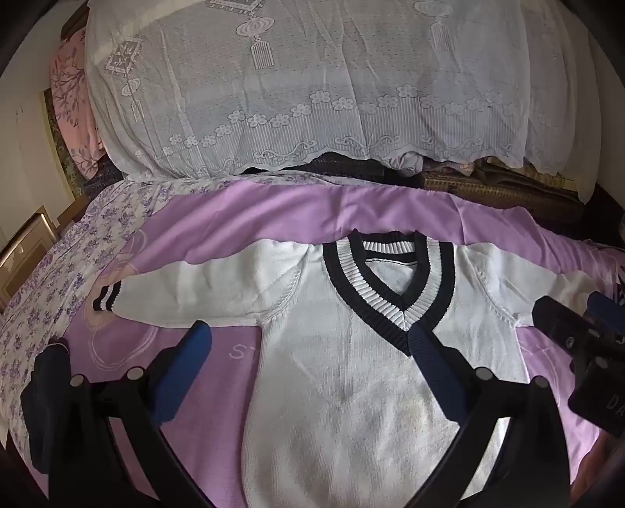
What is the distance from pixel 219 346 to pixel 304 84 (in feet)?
1.955

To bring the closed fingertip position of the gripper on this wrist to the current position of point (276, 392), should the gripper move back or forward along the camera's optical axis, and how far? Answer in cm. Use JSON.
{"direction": "forward", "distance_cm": 10.2}

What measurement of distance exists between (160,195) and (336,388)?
680mm

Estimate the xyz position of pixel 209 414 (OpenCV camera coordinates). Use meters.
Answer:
(-0.111, 0.175, 0.207)

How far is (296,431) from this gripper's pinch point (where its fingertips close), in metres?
0.161

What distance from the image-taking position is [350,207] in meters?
0.466

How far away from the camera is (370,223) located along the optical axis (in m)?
0.433

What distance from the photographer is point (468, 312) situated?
277 mm

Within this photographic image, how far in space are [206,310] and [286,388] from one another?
158 millimetres

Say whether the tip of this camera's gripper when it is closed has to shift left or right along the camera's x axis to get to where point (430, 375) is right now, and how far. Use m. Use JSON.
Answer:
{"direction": "right", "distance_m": 0.049}

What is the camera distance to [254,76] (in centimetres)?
48.1

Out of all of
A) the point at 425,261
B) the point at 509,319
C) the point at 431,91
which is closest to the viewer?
the point at 509,319

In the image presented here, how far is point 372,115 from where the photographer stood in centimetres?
51.6

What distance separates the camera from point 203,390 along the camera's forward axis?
227 millimetres

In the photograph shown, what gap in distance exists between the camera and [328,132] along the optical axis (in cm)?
57.6

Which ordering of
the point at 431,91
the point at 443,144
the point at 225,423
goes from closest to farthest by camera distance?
the point at 225,423
the point at 431,91
the point at 443,144

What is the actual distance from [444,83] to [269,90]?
0.440 meters

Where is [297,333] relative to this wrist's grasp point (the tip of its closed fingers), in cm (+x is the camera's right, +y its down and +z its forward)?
(-1.4, 6.2, 15.8)

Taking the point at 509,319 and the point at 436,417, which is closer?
the point at 436,417

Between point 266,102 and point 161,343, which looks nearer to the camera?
point 161,343

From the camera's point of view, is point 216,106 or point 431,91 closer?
point 431,91

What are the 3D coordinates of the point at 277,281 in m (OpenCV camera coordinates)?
(-0.045, 0.036, 0.346)

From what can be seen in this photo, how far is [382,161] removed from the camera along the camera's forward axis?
59.1 centimetres

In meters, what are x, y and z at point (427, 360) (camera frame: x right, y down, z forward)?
(0.049, 0.043, 0.084)

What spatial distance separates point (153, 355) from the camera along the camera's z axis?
0.256 metres

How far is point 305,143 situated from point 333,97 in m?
0.154

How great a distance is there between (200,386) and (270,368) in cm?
8.9
